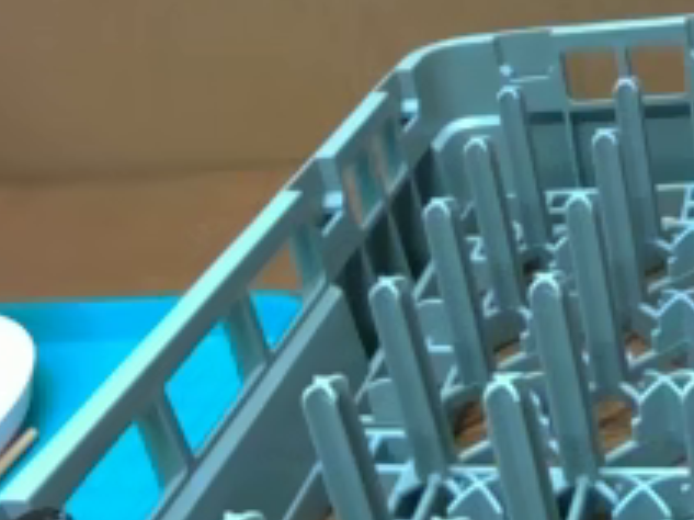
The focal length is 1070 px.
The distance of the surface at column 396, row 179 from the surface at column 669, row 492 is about 195 mm.
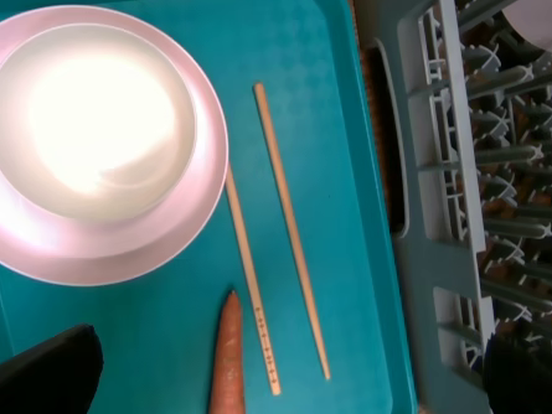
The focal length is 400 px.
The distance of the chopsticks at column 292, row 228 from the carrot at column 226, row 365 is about 111 mm.
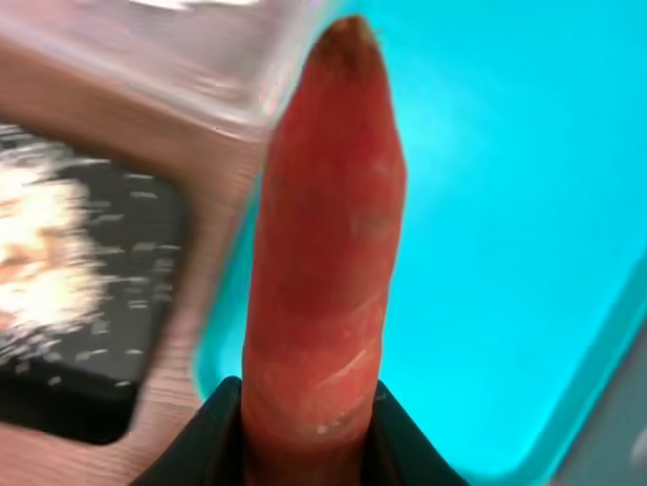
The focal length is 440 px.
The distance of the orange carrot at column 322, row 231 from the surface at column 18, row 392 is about 341 mm.
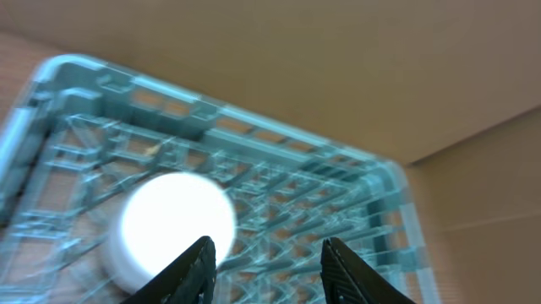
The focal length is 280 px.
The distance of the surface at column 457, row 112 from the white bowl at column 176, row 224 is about 545 mm.
